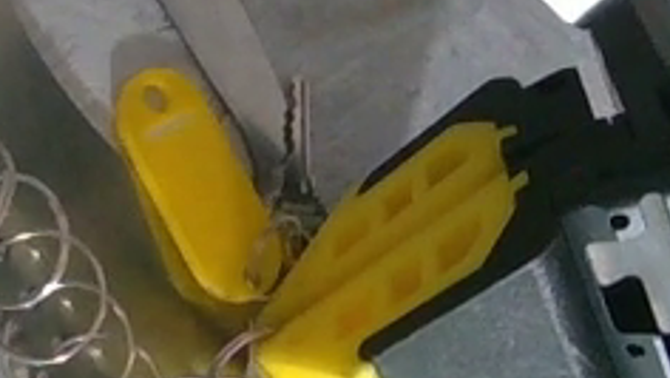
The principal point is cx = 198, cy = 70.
Assuming the axes x right, y down, z forward, what is the location of the tag in millimetres relative to the camera?

[-2, 19, 216]

